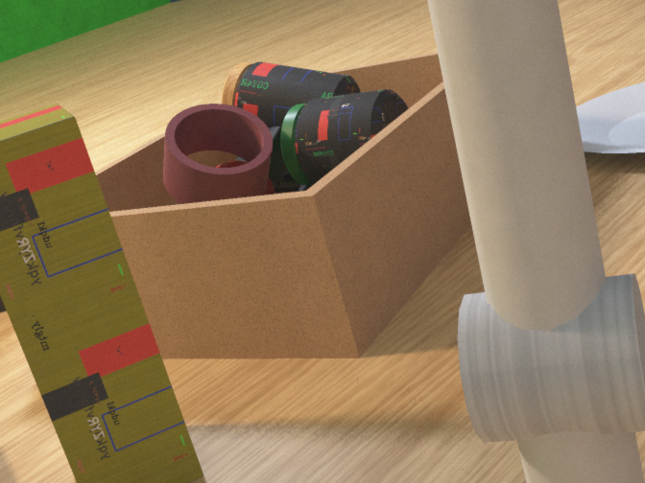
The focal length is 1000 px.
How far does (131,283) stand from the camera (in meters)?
0.55

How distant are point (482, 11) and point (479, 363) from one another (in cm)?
12.2

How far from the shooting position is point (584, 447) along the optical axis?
362mm

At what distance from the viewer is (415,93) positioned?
1.02 meters

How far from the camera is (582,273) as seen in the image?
0.35m

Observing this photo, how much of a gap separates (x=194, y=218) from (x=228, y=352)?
107 mm

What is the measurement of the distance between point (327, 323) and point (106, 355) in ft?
0.59

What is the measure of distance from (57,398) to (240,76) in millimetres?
496

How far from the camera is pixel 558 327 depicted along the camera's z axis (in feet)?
1.15

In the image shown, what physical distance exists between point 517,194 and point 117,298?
27.9 cm

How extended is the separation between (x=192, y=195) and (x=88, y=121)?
1212 mm

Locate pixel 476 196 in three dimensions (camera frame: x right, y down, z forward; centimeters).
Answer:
(5.4, -1.6, 35.2)

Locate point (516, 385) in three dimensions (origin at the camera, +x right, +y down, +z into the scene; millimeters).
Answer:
(68, 50, 352)

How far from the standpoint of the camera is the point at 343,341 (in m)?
0.69

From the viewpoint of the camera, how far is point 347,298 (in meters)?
0.68

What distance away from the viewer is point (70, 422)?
1.826 feet

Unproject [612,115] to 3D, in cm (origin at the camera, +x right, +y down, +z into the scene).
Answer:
(29.6, -12.9, 102.9)

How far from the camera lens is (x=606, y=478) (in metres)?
0.37
